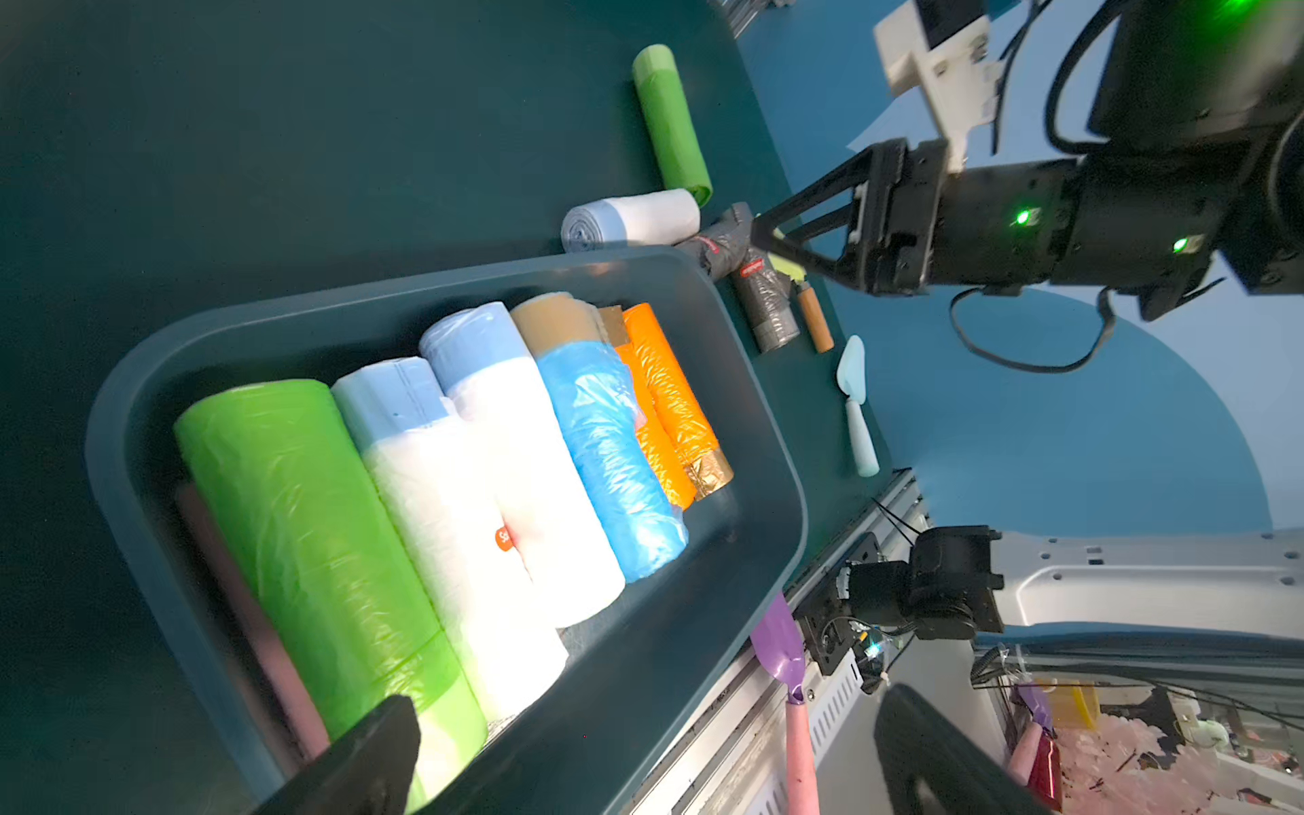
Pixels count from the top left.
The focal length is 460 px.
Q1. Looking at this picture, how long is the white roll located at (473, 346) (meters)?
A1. 0.14 meters

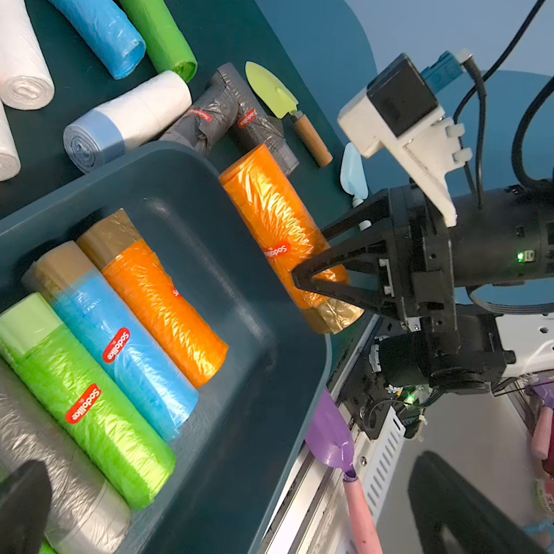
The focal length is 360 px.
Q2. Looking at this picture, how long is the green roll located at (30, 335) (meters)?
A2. 0.14 meters

